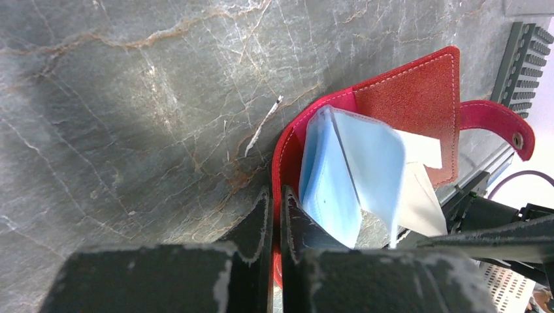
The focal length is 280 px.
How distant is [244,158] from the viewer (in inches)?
5.39

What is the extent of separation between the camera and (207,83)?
4.48 inches

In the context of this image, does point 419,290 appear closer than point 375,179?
Yes

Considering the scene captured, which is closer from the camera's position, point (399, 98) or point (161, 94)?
point (161, 94)

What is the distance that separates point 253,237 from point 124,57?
7.2cm

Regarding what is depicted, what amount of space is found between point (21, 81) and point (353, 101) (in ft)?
0.461

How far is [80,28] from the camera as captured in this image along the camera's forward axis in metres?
0.083

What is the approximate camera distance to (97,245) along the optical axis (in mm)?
104

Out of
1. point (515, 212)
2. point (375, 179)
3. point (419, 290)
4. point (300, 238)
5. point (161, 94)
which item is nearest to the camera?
point (419, 290)

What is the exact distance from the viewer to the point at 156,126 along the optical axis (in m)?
0.106

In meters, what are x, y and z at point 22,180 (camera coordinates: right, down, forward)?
(-0.079, 0.007, 0.085)

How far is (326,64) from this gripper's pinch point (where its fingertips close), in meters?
0.075

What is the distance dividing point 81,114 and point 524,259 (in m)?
0.214

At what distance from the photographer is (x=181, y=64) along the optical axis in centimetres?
10.5

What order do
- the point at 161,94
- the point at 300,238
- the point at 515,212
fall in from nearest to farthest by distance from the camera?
the point at 300,238 → the point at 161,94 → the point at 515,212

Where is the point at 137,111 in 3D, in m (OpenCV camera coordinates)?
(-0.051, -0.016, 0.100)

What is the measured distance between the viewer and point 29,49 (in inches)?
3.07

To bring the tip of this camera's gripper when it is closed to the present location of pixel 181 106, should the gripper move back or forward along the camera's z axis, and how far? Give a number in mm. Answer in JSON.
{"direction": "back", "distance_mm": 39}

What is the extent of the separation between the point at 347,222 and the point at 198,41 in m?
0.114

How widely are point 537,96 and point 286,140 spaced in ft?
2.060

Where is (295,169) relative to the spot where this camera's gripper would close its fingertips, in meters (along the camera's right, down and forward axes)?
(0.010, -0.012, 0.007)

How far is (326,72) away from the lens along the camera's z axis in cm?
15.6

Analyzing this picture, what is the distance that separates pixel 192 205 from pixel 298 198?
0.050 meters

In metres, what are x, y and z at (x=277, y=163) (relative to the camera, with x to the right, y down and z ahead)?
(-0.002, 0.003, 0.142)

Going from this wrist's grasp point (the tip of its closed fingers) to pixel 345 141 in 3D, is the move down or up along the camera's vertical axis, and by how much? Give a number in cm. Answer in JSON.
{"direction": "up", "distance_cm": 2.7}

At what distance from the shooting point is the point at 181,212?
0.123m
